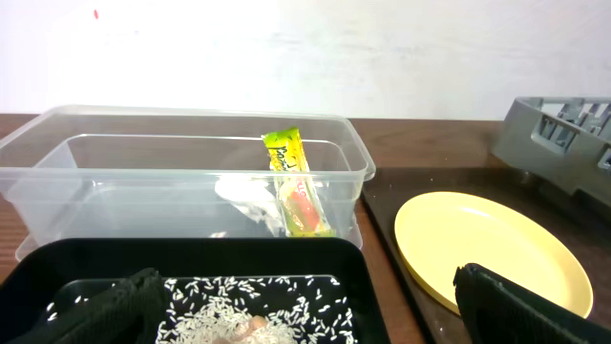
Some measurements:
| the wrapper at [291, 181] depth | 262 mm |
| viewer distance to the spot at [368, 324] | 238 mm |
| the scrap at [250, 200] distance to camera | 268 mm |
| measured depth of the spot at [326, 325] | 252 mm |
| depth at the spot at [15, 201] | 240 mm |
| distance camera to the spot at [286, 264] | 285 mm |
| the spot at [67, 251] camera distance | 251 mm |
